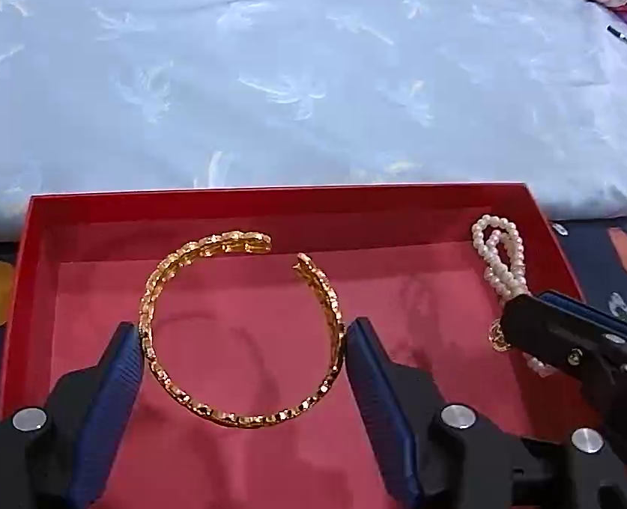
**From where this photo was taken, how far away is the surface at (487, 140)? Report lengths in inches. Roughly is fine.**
~11 in

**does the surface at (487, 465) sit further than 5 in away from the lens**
no

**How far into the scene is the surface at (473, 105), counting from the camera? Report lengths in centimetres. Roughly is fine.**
~29 cm

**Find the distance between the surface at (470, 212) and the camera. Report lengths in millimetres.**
~233 mm

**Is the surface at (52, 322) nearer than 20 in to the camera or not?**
yes

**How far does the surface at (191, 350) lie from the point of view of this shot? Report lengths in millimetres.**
~190 mm

